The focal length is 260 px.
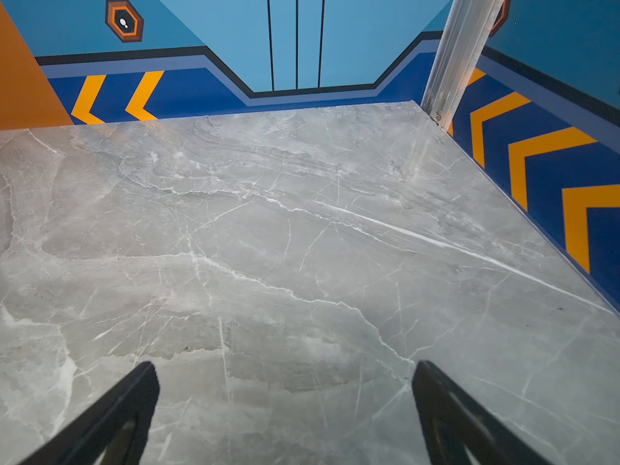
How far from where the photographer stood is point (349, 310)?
0.643ft

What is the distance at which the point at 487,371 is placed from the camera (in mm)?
177

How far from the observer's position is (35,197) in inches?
10.02

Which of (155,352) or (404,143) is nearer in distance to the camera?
(155,352)

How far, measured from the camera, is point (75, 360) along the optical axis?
161 mm

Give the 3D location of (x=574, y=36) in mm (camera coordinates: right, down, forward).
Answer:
(255, -178, 274)

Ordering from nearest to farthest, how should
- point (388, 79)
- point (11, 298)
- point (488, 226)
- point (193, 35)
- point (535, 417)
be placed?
point (535, 417) < point (11, 298) < point (488, 226) < point (193, 35) < point (388, 79)

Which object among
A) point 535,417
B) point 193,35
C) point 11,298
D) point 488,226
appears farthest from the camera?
point 193,35

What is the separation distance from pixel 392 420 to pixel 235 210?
0.198 m

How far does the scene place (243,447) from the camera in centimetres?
14.2

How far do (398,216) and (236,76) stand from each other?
307mm

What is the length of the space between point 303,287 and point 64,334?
17.4 cm

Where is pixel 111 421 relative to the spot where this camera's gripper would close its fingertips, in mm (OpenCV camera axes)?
(-43, 0, -28)

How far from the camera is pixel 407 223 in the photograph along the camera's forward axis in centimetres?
25.3

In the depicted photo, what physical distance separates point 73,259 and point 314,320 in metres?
0.213

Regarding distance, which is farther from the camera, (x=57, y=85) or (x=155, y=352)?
(x=57, y=85)

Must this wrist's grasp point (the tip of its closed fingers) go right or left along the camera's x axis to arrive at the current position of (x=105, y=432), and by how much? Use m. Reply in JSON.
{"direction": "left", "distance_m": 0.044}

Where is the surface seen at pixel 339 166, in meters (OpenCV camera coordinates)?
(0.032, -0.073, 0.308)

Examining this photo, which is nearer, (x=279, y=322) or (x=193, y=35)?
(x=279, y=322)

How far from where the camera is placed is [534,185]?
0.325 meters

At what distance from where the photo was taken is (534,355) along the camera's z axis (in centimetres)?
18.5

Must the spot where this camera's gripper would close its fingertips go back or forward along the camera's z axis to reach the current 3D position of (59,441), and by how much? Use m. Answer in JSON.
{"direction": "back", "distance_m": 0.038}

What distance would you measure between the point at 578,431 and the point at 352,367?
0.121 metres

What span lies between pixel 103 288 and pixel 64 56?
34.1 cm

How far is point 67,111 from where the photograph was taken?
1.191 feet

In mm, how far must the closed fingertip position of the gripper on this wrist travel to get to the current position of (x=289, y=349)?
85

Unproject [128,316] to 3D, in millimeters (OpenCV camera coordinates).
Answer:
(-135, 58, 182)
